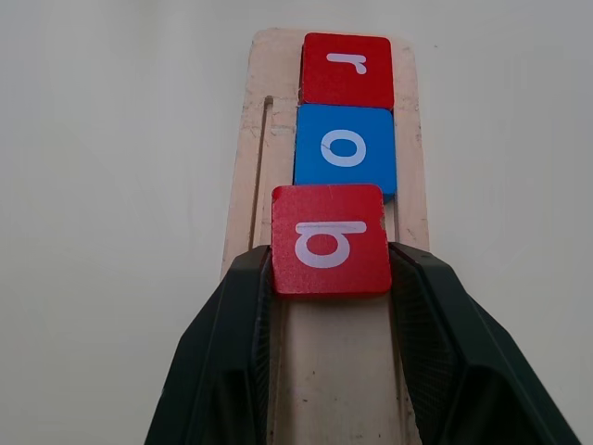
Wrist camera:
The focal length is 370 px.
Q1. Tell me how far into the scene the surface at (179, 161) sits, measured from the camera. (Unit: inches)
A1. Roughly 5.2 in.

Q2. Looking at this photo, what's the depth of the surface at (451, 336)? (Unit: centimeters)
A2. Roughly 6.3 cm.

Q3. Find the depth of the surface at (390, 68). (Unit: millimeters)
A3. Roughly 120 mm.

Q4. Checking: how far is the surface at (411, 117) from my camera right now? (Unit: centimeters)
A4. Roughly 12.8 cm.

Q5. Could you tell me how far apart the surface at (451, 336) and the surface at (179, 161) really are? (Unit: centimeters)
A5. Roughly 10.5 cm.

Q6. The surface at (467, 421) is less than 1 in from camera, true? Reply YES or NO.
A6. NO.

